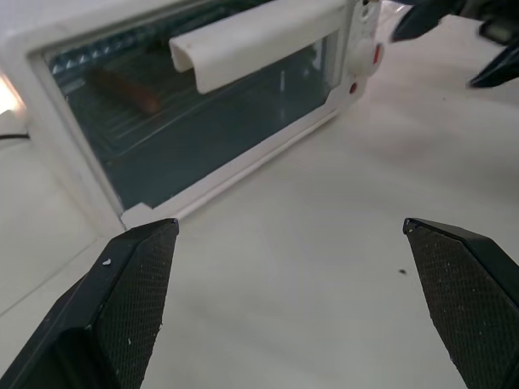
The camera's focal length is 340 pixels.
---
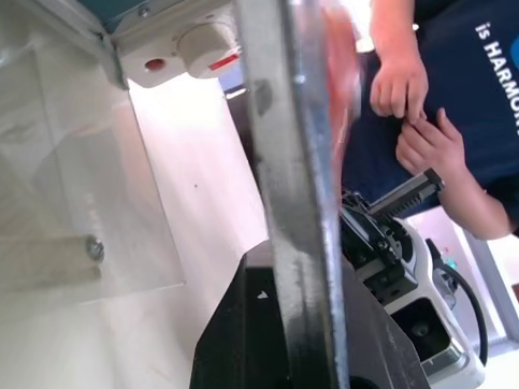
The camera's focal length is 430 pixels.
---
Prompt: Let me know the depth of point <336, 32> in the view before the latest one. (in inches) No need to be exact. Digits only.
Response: 12

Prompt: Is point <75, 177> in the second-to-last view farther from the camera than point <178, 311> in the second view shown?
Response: No

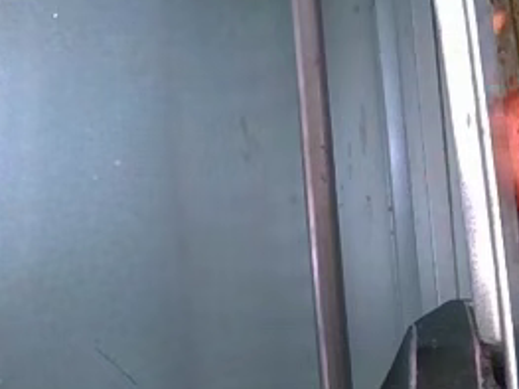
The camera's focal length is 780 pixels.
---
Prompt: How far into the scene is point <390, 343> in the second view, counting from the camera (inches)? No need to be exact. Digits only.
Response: 3

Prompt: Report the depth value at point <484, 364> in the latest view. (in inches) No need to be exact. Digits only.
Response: 3

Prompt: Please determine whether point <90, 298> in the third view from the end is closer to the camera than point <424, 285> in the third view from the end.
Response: Yes

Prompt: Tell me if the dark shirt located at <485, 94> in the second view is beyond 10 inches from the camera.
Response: Yes

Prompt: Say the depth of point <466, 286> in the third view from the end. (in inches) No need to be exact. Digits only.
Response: 3

